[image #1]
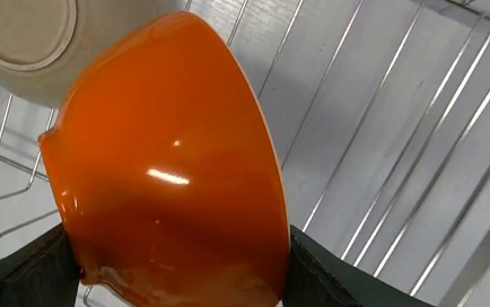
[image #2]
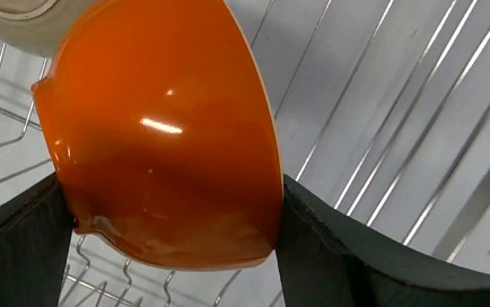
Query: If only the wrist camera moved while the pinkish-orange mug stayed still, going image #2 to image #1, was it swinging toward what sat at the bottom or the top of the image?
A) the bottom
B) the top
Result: B
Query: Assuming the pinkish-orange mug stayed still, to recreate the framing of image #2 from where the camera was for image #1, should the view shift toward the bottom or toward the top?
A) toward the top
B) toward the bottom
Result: B
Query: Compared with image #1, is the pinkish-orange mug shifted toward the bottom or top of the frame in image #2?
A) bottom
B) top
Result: B
